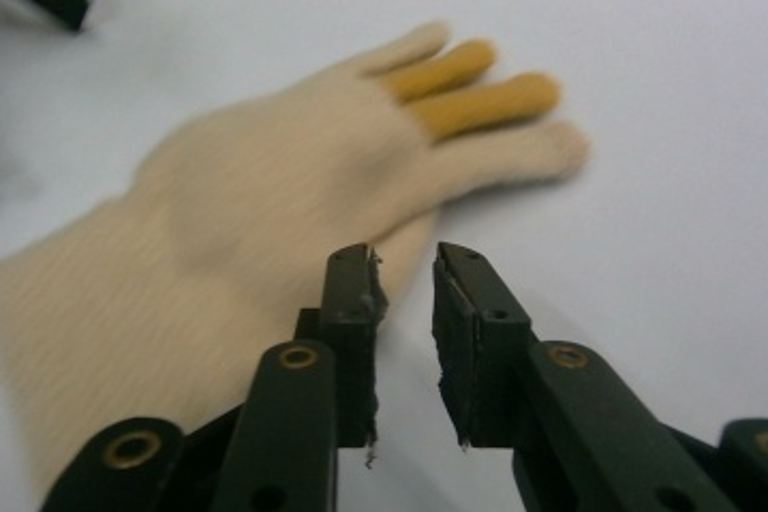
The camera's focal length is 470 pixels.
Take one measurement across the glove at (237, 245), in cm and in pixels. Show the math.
Actual span ≈ 17.1 cm
Endpoints: (16, 395), (472, 88)
Apparent span = √((472 − 16)² + (395 − 88)²) = 550 px
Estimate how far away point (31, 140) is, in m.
0.178
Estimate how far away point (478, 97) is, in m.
0.163
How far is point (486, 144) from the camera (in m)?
0.156
